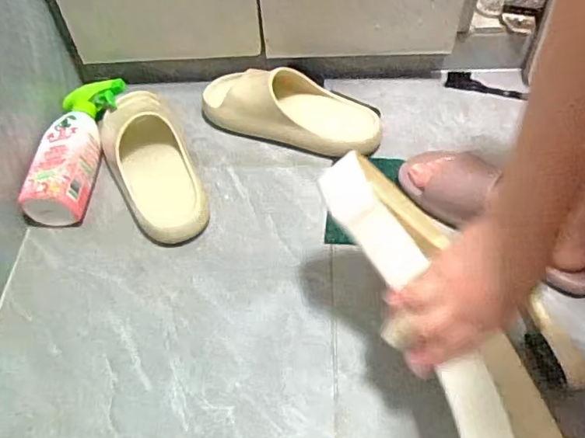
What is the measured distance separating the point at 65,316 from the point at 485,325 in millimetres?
464

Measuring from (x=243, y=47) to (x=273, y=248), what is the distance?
1.073 feet

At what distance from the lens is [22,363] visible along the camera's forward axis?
583 millimetres

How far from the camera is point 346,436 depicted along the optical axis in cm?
54.2

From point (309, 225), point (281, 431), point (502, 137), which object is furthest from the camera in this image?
point (502, 137)

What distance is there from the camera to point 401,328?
46.4cm

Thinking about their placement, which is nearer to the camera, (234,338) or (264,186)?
(234,338)

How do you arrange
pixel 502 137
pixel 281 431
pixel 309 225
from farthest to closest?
pixel 502 137, pixel 309 225, pixel 281 431

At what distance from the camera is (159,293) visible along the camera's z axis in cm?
63.2

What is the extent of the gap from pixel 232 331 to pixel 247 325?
0.019 meters

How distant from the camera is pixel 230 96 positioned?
0.736 meters

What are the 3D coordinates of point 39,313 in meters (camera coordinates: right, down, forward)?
(-0.297, 0.111, 0.621)

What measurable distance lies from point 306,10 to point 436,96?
24.1cm

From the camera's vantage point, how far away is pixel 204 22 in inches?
29.93

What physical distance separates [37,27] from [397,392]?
645mm

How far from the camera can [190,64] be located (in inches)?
32.06

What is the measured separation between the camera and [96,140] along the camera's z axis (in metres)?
0.718

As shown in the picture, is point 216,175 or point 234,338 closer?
point 234,338

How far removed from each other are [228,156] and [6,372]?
15.17 inches

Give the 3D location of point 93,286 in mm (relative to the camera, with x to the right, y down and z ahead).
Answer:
(-241, 82, 643)

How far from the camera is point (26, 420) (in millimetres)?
548

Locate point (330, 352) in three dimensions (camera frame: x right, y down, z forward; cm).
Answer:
(4.2, 14.8, 58.6)

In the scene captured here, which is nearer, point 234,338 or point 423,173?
point 234,338
